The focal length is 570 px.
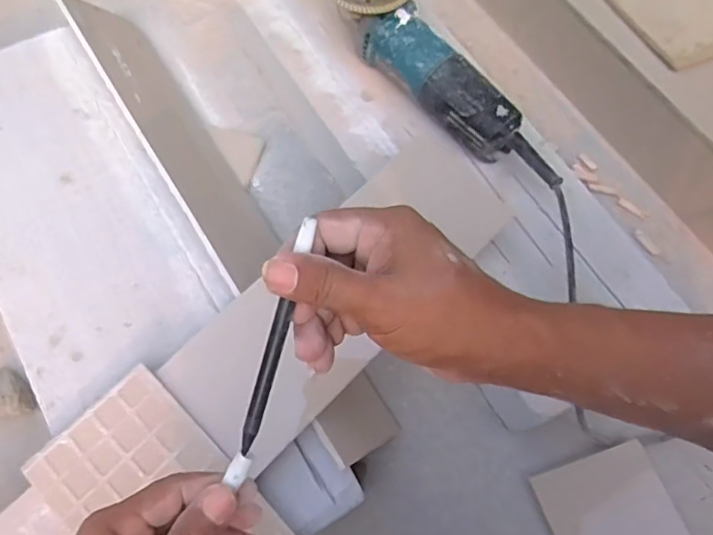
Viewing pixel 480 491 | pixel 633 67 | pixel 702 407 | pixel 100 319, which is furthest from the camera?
pixel 633 67

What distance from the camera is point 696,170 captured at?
640 millimetres

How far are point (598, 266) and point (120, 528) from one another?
0.463 metres

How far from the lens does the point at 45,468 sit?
1.415 ft

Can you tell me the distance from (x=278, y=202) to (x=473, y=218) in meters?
0.214

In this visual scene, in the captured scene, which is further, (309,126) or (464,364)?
(309,126)

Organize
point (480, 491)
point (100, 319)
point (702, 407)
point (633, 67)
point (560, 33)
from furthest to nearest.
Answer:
point (560, 33) → point (633, 67) → point (480, 491) → point (100, 319) → point (702, 407)

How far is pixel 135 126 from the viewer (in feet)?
1.856

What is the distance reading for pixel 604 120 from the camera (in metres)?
0.719

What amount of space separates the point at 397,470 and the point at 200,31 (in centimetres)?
57.5

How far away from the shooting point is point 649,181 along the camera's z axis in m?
0.700

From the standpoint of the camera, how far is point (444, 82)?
57.2cm

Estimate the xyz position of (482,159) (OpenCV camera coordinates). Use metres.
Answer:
(0.127, -0.109, 0.591)

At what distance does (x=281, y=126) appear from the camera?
2.288ft

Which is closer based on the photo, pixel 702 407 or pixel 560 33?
pixel 702 407

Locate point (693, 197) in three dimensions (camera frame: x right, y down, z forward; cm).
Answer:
(36.9, -7.7, 65.8)

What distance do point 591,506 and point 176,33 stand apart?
27.66 inches

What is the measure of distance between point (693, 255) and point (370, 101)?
0.400m

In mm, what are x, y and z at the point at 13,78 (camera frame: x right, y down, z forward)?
(-368, -203, 592)

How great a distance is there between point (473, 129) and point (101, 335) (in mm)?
396

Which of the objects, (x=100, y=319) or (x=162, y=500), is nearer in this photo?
(x=162, y=500)

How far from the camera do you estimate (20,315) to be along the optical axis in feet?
1.597

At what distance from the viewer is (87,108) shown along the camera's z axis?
0.587m
